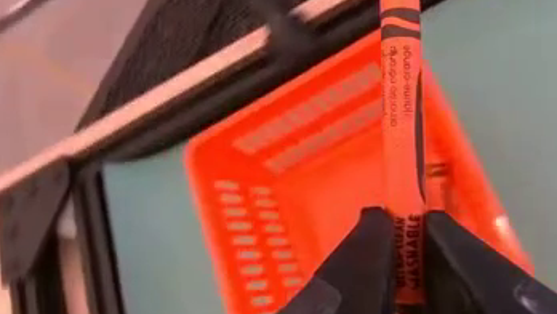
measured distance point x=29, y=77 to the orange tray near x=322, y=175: 64.9 in
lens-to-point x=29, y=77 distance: 67.9 in
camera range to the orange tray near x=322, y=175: 11.6 in
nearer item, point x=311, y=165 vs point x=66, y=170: point x=311, y=165
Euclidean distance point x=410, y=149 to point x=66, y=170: 13.2 in
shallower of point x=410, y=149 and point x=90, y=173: point x=410, y=149
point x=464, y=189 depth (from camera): 9.0 in
